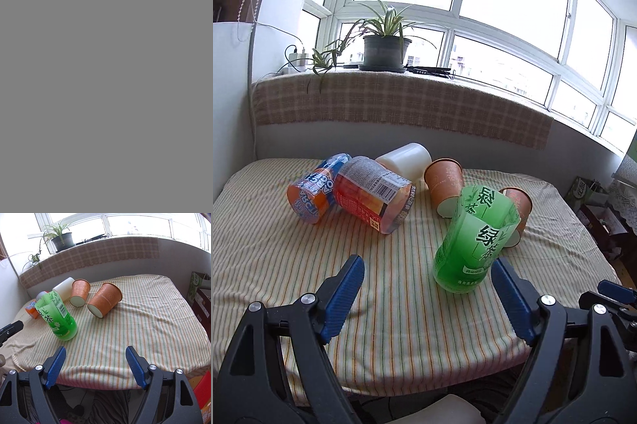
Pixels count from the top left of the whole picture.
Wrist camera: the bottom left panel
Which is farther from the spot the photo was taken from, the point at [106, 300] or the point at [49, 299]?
point at [106, 300]
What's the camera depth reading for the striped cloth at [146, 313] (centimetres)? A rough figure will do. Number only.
25
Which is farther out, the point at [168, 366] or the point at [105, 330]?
point at [105, 330]
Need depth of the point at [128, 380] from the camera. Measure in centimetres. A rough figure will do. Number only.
15
